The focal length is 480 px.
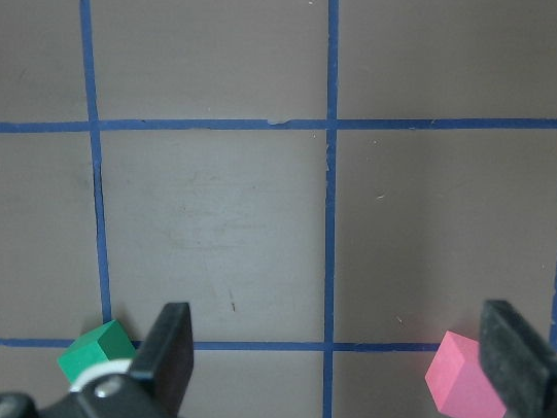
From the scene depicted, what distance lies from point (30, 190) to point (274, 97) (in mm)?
269

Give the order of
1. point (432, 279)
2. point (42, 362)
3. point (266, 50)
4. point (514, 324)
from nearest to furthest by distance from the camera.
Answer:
1. point (514, 324)
2. point (266, 50)
3. point (432, 279)
4. point (42, 362)

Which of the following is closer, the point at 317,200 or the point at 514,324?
the point at 514,324

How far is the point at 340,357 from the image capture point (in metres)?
0.520

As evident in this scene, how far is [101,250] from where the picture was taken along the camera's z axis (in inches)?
20.24

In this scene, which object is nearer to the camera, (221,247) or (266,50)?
(266,50)

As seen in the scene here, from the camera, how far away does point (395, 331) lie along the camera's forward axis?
1.673ft

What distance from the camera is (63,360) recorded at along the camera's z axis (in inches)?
19.25

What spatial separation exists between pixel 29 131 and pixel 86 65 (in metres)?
0.090

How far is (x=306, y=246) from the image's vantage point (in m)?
0.498

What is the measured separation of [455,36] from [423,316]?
0.284m

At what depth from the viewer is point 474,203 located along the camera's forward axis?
47.6cm

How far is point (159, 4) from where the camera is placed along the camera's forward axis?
0.459 metres

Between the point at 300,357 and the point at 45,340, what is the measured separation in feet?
0.912

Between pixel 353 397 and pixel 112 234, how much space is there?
31.3 cm

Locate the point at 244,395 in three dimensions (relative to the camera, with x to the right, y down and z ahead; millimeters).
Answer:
(-37, 206, 537)

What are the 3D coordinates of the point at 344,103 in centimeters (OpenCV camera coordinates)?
(6.4, -10.3, 46.6)

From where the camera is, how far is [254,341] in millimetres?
524

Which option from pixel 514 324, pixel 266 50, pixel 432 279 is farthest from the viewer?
pixel 432 279

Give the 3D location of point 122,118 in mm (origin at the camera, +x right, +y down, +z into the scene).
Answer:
(-155, -90, 484)

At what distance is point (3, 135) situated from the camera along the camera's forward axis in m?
0.495

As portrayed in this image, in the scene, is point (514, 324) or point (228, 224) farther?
point (228, 224)

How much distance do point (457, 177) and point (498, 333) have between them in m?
0.369
